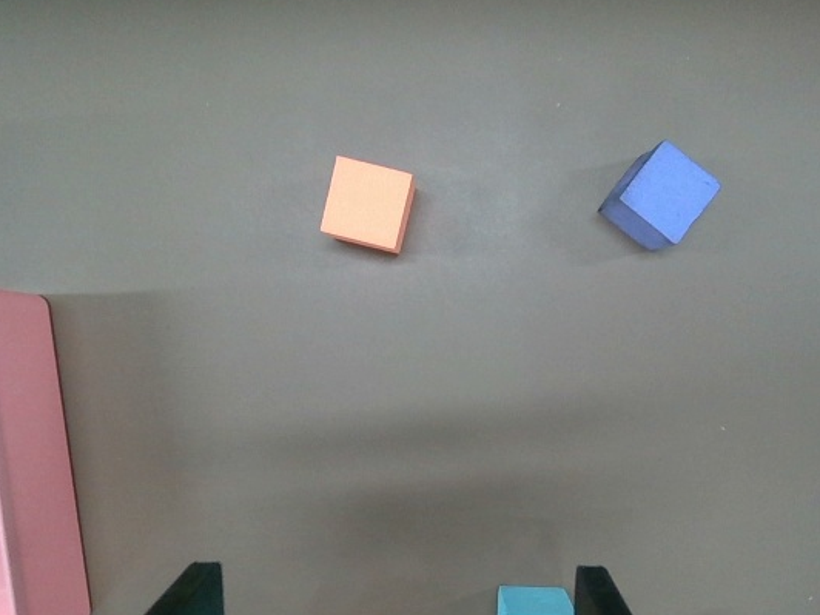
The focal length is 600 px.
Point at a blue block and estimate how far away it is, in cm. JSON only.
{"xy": [666, 191], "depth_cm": 45.6}
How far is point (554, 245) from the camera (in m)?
0.521
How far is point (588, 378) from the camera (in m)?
0.533
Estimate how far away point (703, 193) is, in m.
0.457
